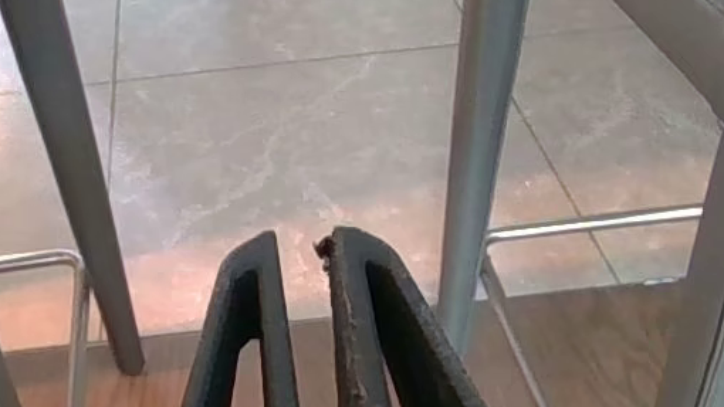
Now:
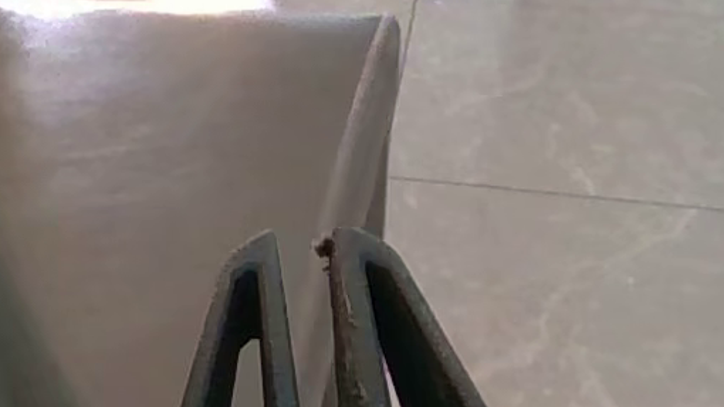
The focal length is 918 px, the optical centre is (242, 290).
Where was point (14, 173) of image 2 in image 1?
out of view
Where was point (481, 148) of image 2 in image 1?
[197, 45]
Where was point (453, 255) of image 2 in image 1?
[186, 127]
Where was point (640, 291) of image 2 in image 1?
[340, 120]
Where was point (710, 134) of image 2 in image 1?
[380, 0]
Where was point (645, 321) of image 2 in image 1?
[346, 139]
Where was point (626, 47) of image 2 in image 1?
out of view
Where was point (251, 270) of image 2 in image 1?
on the gripper
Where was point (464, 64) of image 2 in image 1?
out of view
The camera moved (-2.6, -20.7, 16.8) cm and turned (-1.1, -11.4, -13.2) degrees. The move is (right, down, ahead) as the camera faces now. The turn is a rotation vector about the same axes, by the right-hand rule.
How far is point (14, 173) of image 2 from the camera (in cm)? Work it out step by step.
Match in image 1: out of view, so can't triangulate
Estimated depth ≈ 35.7 cm
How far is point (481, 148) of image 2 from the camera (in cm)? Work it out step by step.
Match in image 1: (197, 45)
Lens distortion: small
Corrected for the turn = (197, 45) rotated by (1.1, 11.4, 13.2) degrees = (440, 39)
Disparity in y = 39 − 148 = -109 px
Pixels from centre = 39 − 290 = -251 px
Depth = (focal length × move down − pixels from centre × move ahead) / disparity = (918 × (-20.7) − (-251) × 16.8) / (-109) = (-19002.6 − (-4216.8)) / (-109) = -14785.8 / (-109) = 135.6 cm
